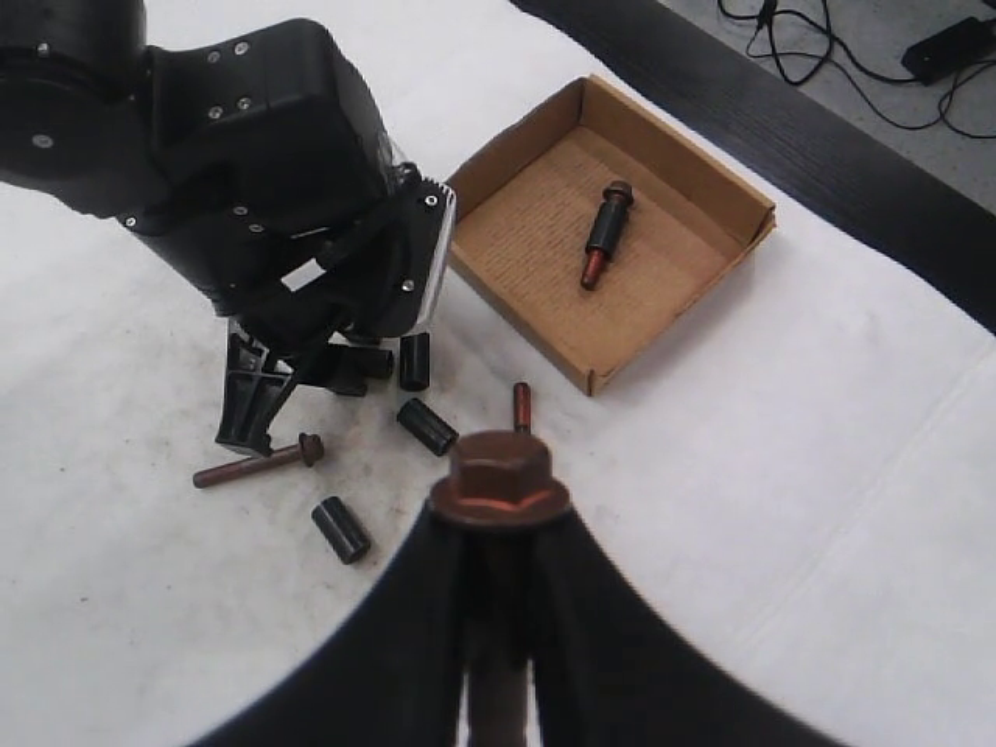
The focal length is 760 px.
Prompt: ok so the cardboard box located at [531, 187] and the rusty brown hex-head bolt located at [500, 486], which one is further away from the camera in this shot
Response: the cardboard box

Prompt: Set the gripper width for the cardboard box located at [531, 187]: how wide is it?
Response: roughly 16.2 centimetres

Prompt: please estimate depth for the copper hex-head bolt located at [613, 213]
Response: roughly 48.2 centimetres

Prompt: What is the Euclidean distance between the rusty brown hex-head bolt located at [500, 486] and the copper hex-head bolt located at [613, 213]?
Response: roughly 39.8 centimetres

